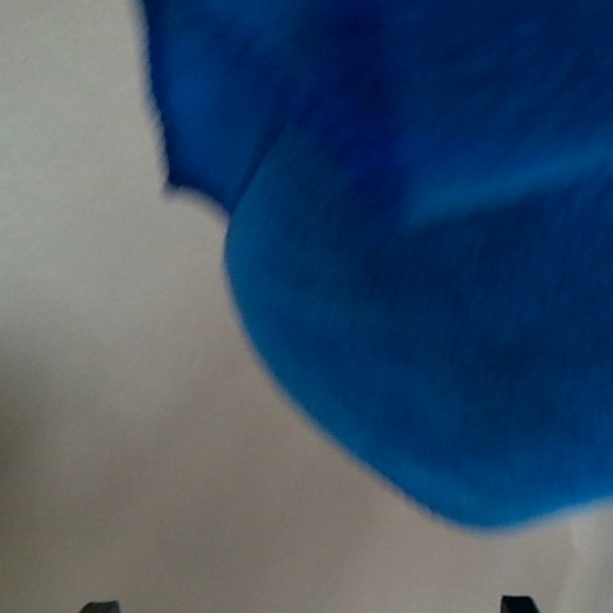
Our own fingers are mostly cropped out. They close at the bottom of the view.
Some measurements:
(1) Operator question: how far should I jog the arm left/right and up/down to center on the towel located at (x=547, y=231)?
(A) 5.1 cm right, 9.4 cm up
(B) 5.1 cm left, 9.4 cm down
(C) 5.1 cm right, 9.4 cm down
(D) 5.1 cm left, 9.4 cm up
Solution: (A) 5.1 cm right, 9.4 cm up
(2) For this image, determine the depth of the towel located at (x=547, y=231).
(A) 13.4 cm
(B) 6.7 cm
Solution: (A) 13.4 cm
